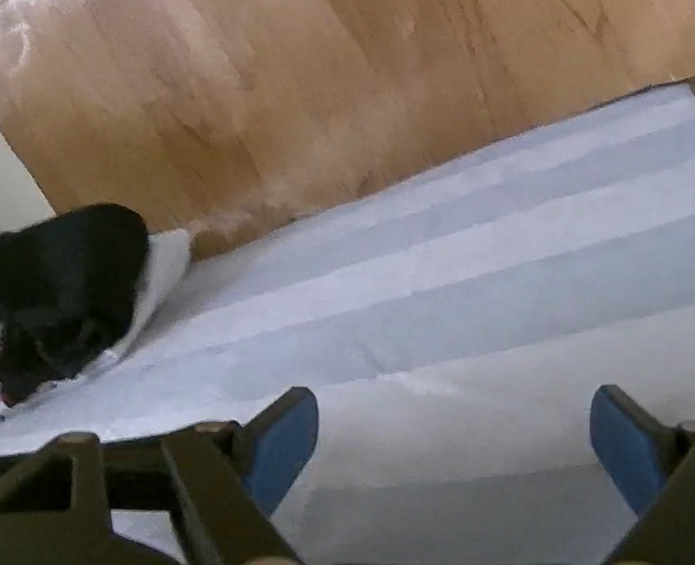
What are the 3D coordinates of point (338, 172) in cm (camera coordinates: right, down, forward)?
(-1.0, -10.3, 57.0)

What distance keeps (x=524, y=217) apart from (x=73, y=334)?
377 mm

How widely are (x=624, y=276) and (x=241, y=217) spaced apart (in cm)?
48.3

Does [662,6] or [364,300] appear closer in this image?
[364,300]

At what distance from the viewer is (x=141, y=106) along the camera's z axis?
61.3 cm

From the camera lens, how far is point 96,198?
70.7 centimetres

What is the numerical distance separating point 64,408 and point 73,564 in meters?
0.450

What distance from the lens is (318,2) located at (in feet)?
1.601

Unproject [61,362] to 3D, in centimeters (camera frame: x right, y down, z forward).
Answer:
(-24.7, 6.8, 48.0)

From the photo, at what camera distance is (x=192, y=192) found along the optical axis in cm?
64.9

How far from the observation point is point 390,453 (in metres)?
0.205

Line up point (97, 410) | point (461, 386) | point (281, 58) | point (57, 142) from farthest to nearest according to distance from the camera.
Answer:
point (57, 142), point (281, 58), point (97, 410), point (461, 386)

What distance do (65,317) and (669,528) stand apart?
0.512 m

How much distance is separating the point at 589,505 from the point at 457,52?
412 millimetres

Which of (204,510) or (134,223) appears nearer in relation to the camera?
(204,510)

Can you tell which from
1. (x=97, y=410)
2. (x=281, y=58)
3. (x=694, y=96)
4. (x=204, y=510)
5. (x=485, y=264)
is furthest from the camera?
(x=281, y=58)

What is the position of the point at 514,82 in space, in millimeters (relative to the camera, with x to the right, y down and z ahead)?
(132, -162, 462)

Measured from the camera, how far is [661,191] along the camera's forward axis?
0.842 feet

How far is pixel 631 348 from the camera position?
0.593 feet

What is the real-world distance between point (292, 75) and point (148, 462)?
0.495 metres

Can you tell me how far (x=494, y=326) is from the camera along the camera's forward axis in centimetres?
24.0

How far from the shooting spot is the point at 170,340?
0.451 metres

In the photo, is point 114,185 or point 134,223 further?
point 114,185
